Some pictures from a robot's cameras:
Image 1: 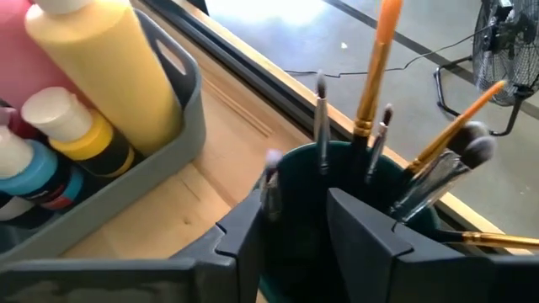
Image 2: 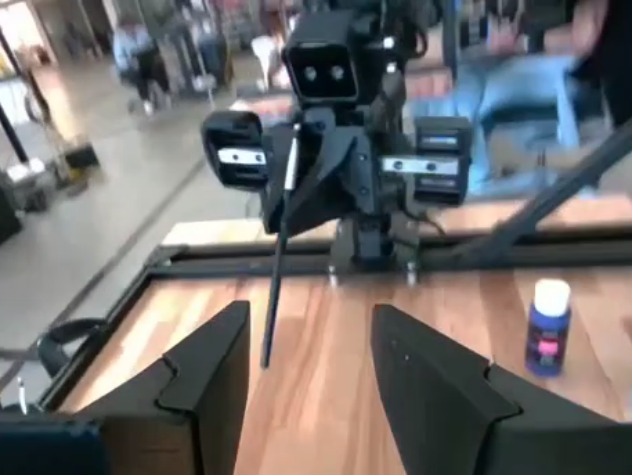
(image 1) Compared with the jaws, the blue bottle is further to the left in the image.
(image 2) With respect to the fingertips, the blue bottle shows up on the right side of the frame.
